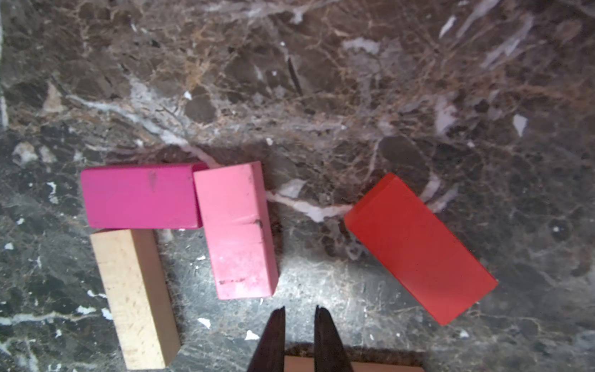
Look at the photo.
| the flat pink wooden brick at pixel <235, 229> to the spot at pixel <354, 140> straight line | 68 millimeters. |
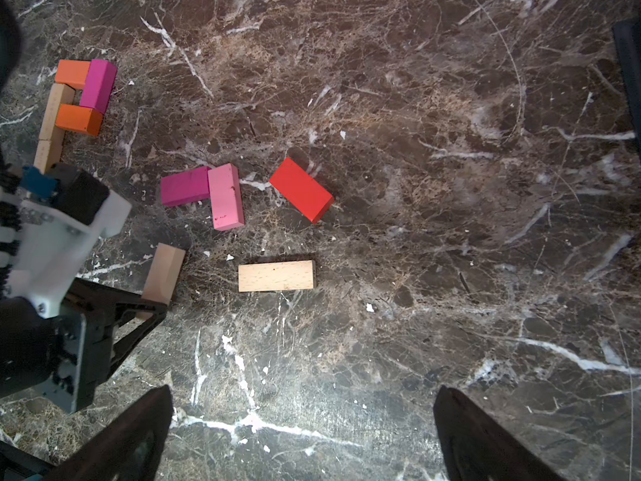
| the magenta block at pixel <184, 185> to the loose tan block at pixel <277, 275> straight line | 141 millimeters. |
